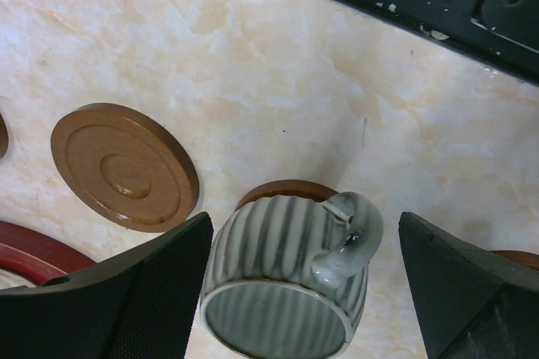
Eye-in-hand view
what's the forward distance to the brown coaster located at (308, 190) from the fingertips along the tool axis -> 2.1 inches
